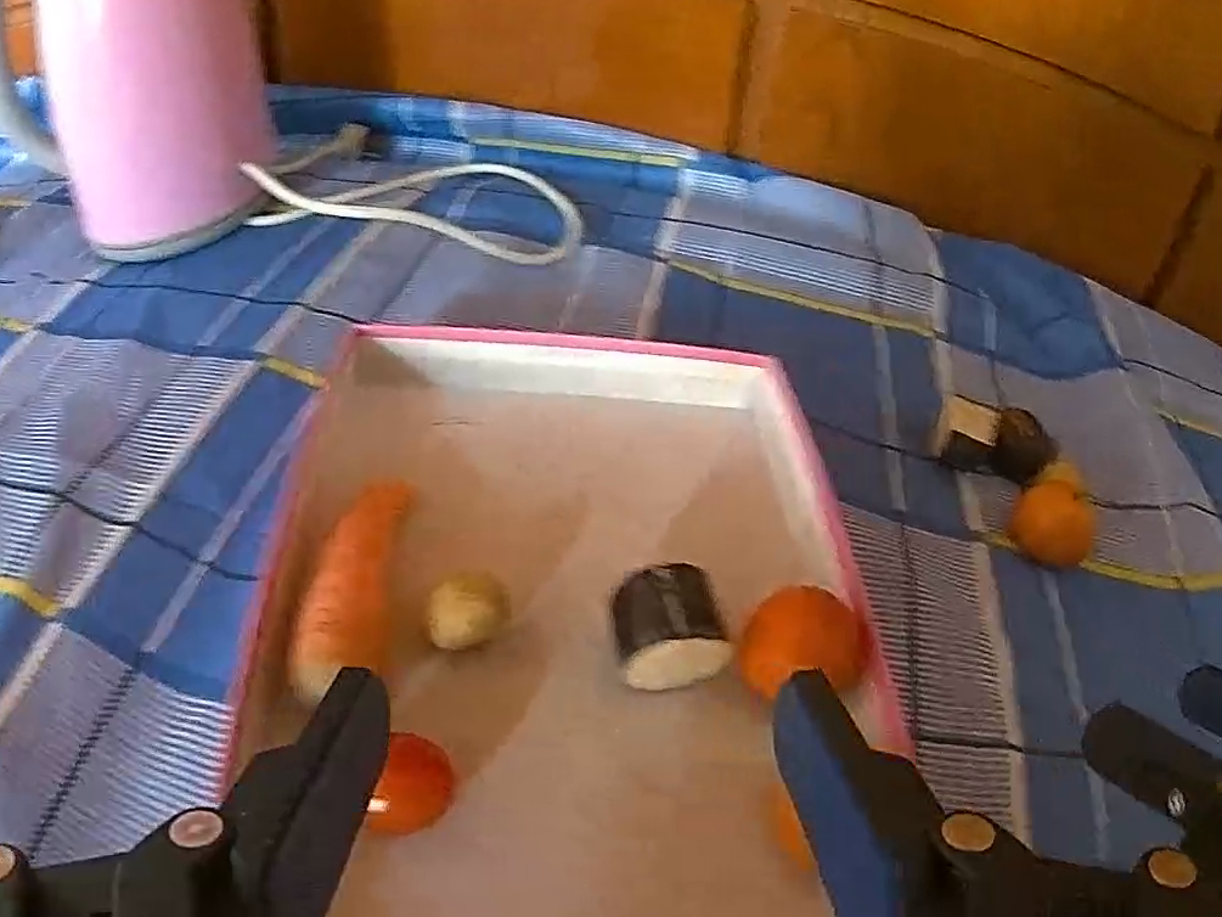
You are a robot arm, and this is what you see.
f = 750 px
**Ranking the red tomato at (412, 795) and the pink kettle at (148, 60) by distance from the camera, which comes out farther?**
pink kettle

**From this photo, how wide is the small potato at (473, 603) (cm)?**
2.6

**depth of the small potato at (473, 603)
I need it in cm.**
22.2

